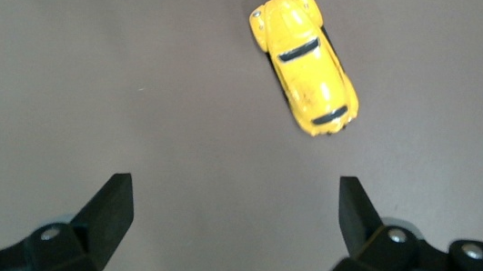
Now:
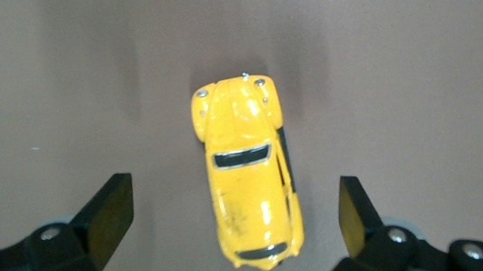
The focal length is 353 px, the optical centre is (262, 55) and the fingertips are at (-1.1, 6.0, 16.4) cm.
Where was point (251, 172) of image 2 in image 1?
[310, 59]
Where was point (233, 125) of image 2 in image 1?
[287, 30]
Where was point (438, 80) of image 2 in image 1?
out of view
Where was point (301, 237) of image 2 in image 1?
[356, 102]
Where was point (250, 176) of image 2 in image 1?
[310, 62]
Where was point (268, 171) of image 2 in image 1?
[322, 56]
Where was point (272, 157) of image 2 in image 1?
[322, 46]
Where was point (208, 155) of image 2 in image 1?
[274, 56]
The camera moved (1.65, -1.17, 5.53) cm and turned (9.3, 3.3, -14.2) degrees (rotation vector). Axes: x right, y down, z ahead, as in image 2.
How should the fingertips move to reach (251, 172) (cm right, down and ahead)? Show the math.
In image 1: (310, 59)
Lens distortion: small
Corrected for the turn = (310, 59) rotated by (-9.3, -3.3, 14.2) degrees = (281, 126)
Shift in y = 126 − 172 = -46 px
Pixels from centre = 126 − 55 = 71 px
Depth = (focal length × move down − pixels from centre × move ahead) / shift = (353 × (-1.17) − 71 × 5.53) / (-46) = (-413.01 − 392.63) / (-46) = -805.64 / (-46) = 17.5 cm
Right of the camera = (x − centre x) × depth / focal length = (251 − 262) × 17.5 / 353 = -0.5 cm
Down from the camera = (y − centre y) × depth / focal length = (172 − 55) × 17.5 / 353 = 5.8 cm
Offset = (right, down, depth) − fingertips = (-0.5, 5.8, 17.5) − (-1.1, 6.0, 16.4) = (0.6, -0.2, 1.1) cm
Between the fingers? maybe
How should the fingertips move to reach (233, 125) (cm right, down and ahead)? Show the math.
In image 1: (287, 30)
Lens distortion: small
Corrected for the turn = (287, 30) rotated by (-9.3, -3.3, 14.2) degrees = (265, 91)
Shift in y = 91 − 125 = -34 px
Pixels from centre = 91 − 55 = 36 px
Depth = (focal length × move down − pixels from centre × move ahead) / shift = (353 × (-1.17) − 36 × 5.53) / (-34) = (-413.01 − 199.08) / (-34) = -612.09 / (-34) = 18.0 cm
Right of the camera = (x − centre x) × depth / focal length = (233 − 262) × 18.0 / 353 = -1.5 cm
Down from the camera = (y − centre y) × depth / focal length = (125 − 55) × 18.0 / 353 = 3.6 cm
Offset = (right, down, depth) − fingertips = (-1.5, 3.6, 18.0) − (-1.1, 6.0, 16.4) = (-0.4, -2.4, 1.6) cm
Between the fingers? no
